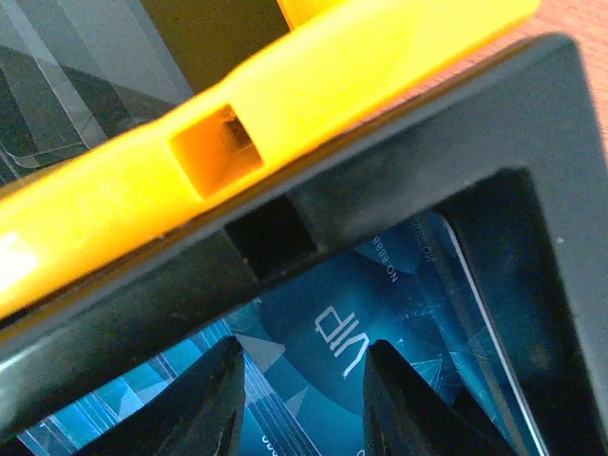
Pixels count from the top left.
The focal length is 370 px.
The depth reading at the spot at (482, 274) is 6.3 cm.
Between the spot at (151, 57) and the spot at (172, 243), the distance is 8.3 cm.
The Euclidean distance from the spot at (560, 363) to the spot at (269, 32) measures 9.8 cm.
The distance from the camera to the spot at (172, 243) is 3.6 cm.
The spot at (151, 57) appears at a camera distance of 9.8 cm.
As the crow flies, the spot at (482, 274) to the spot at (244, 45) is 8.2 cm.
